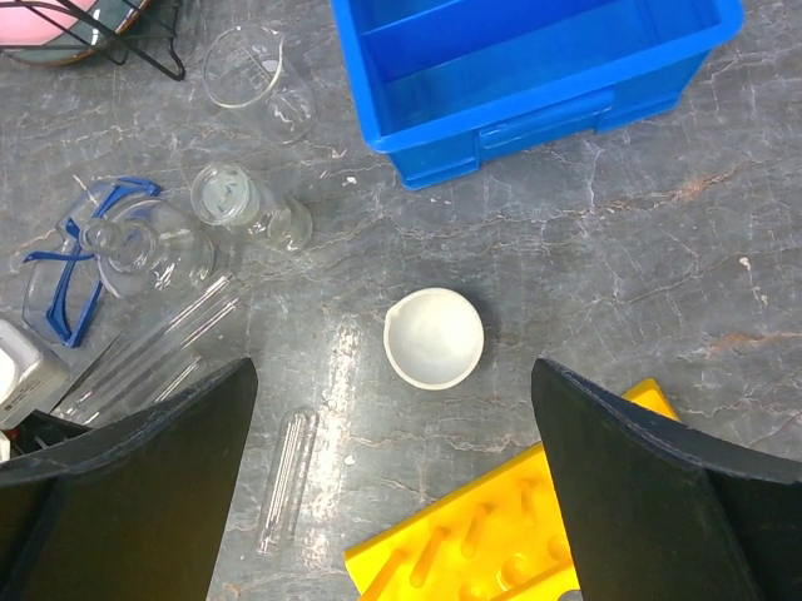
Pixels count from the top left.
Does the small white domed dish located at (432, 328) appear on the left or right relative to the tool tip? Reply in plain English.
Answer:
Going by the photo, right.
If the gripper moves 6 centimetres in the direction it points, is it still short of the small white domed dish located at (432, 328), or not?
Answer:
yes
